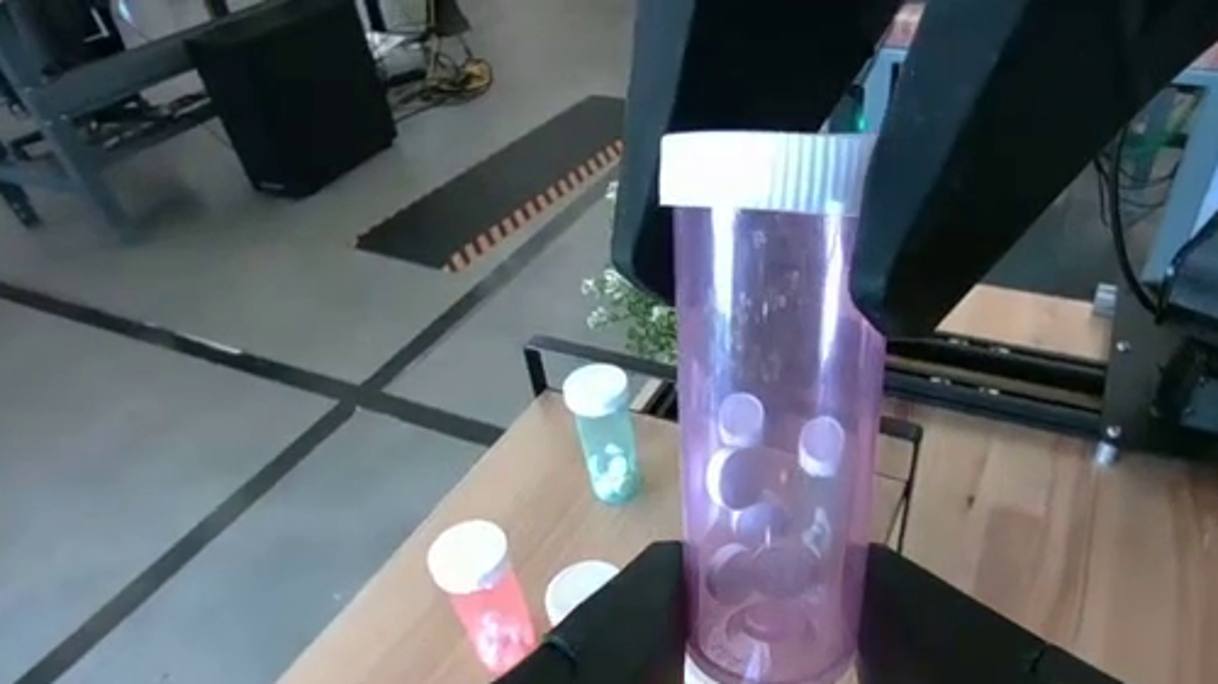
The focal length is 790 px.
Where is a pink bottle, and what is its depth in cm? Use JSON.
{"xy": [468, 551], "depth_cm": 26.8}
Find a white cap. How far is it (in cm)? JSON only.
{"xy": [778, 171], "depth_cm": 7.9}
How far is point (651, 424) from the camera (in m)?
0.40
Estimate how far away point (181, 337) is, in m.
2.30
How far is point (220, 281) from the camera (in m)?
2.52
